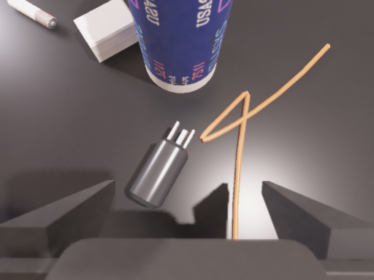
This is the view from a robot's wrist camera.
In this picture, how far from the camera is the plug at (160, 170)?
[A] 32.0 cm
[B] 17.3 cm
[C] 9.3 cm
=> B
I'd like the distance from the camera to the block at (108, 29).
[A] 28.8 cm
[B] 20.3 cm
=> B
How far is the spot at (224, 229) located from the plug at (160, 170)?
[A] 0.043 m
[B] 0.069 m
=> B
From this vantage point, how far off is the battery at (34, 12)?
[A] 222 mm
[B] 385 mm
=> A
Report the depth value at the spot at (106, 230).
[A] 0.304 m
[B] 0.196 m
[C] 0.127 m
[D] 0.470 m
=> B
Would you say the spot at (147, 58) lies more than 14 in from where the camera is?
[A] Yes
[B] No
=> B
